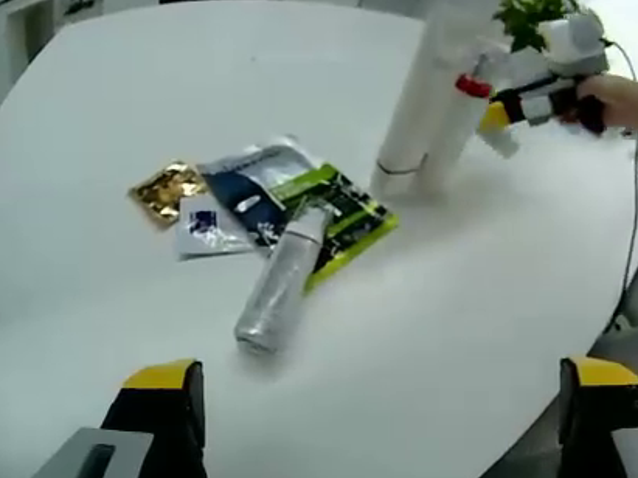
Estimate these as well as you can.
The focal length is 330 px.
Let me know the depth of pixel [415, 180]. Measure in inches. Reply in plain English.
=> Measured from the camera, pixel [415, 180] is 13 inches away.
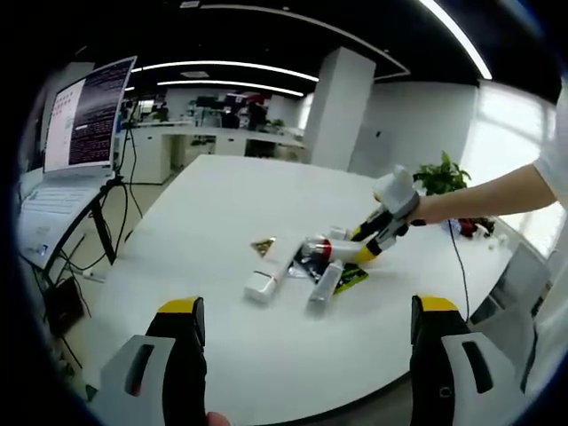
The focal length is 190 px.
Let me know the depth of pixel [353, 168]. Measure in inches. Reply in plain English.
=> Measured from the camera, pixel [353, 168] is 144 inches away.
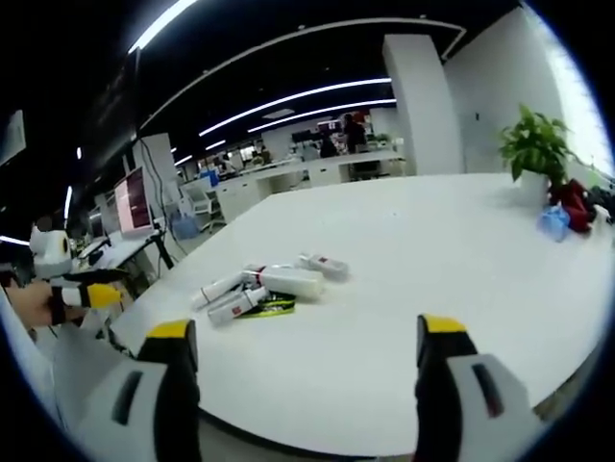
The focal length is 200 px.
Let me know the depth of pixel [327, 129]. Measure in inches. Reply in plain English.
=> Measured from the camera, pixel [327, 129] is 181 inches away.
